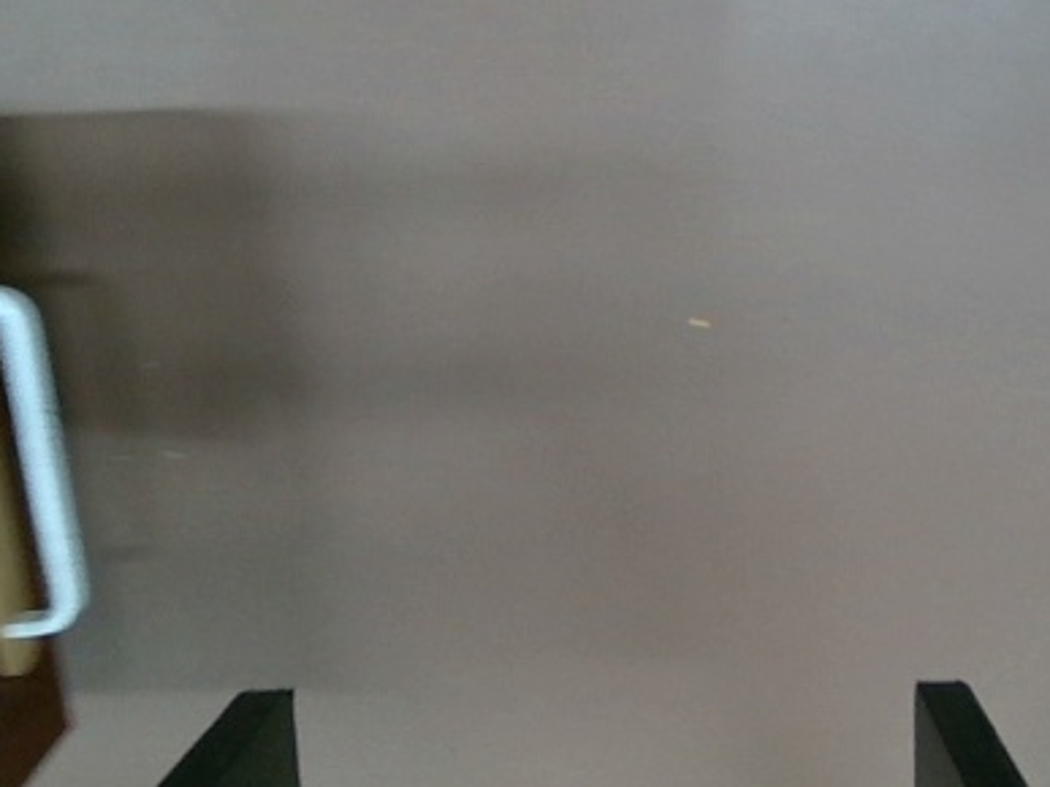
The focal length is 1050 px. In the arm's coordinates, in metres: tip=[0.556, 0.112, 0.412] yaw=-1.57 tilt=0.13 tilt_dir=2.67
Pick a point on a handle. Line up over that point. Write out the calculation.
Handle: at (9, 310)
Going straight down, the gripper lands at: (696, 251)
Offset right in the picture ≈ -0.297 m
Offset up in the picture ≈ -0.004 m
Picture right, in the arm's axes = (cos(yaw), sin(yaw)) = (cos(-1.57), sin(-1.57)) = (0.001, -1.000)
Picture up, in the arm's axes = (-sin(yaw), cos(yaw)) = (1.000, 0.001)
Move = offset right × picture right + offset up × picture up = -0.297 × (0.001, -1.000) + (-0.004) × (1.000, 0.001) = (-0.004, 0.297) m
Target = tip + move = (0.556, 0.112) + (-0.004, 0.297) = (0.552, 0.409) m
Length of the move = √((-0.004)² + 0.297²) = 0.297 m
Already lined up (within 0.02 m)? 0.297 ≥ 0.02, so no
